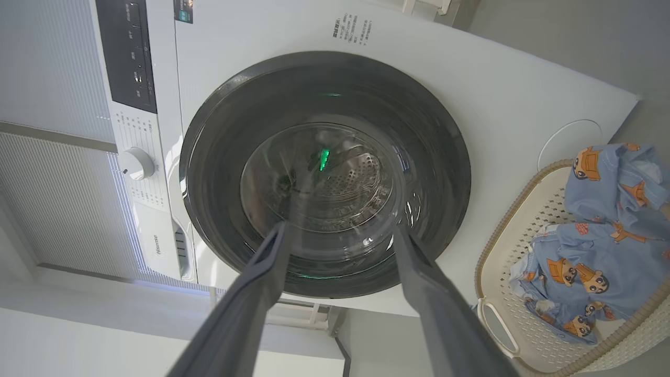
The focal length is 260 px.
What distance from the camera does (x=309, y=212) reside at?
1.702ft

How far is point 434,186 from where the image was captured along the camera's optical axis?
41.0 cm

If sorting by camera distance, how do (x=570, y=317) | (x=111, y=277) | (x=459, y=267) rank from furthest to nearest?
(x=111, y=277)
(x=459, y=267)
(x=570, y=317)

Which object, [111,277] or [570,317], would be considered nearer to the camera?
[570,317]

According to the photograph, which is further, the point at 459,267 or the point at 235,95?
the point at 459,267

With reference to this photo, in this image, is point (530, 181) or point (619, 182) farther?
point (530, 181)

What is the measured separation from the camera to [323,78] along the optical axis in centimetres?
31.7

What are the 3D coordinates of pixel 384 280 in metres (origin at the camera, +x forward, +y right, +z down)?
(0.522, 0.103, 0.184)

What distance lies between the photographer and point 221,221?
0.456m

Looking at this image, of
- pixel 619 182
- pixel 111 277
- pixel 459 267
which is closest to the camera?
pixel 619 182

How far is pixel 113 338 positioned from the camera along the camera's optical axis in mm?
1387

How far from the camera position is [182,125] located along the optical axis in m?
0.387

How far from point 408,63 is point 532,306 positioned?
466mm

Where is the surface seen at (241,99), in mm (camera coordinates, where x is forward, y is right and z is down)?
(334, -120, -118)

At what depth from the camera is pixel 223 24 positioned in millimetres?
319

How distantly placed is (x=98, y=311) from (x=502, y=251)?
6.843 ft

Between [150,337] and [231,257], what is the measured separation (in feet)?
4.557

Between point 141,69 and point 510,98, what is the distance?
1.723 feet

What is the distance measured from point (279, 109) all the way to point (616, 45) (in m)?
0.614

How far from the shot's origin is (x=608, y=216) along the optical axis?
31.1 centimetres

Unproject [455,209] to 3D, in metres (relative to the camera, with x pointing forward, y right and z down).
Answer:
(0.425, 0.201, 0.032)

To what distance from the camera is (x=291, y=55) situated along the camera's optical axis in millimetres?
303

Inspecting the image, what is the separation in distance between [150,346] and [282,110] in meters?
1.698
